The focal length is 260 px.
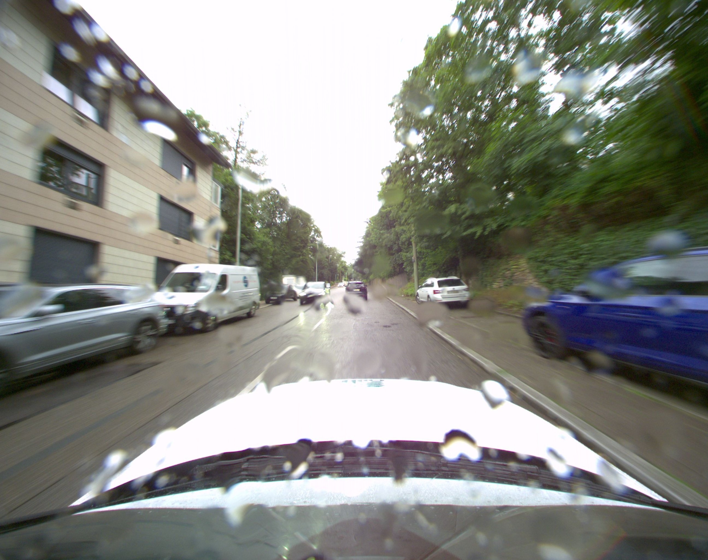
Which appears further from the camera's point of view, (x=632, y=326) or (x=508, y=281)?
(x=508, y=281)

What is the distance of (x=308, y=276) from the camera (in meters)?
57.8

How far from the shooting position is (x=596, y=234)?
751 cm

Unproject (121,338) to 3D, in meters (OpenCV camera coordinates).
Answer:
(-5.19, 1.29, 5.79)

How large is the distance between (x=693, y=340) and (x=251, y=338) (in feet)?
26.8

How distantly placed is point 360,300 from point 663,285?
60.1 feet

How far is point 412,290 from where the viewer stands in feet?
70.9

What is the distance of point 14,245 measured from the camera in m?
6.65

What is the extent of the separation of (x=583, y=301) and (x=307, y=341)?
5877 millimetres

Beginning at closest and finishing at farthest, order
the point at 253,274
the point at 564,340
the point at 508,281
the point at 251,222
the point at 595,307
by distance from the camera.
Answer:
the point at 595,307 < the point at 564,340 < the point at 508,281 < the point at 253,274 < the point at 251,222

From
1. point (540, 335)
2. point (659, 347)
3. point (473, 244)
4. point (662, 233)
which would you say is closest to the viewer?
point (659, 347)

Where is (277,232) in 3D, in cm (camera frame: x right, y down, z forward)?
(-1598, -892, 5174)

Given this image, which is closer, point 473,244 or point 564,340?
point 564,340

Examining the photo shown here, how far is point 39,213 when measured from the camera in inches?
282

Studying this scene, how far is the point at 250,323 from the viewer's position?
35.4 ft

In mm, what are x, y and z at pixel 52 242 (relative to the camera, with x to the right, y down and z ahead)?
(-8670, -1016, 7506)

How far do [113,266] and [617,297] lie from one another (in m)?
13.2

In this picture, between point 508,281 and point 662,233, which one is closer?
point 662,233

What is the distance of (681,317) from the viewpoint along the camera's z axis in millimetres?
2652

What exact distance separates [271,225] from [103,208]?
149ft

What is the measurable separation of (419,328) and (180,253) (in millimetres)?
11546

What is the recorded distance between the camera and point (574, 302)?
399 centimetres

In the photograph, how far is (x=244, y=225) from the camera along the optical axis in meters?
22.2
